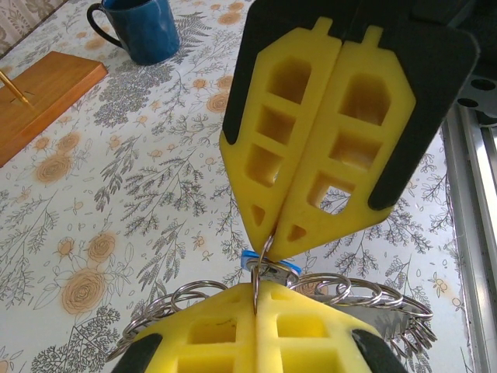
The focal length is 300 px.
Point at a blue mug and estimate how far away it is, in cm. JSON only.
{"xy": [144, 25], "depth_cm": 40.8}
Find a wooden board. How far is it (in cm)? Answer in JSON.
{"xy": [56, 81], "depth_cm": 43.9}
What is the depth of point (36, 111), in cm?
40.5
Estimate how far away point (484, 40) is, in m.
0.080
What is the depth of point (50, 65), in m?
0.467
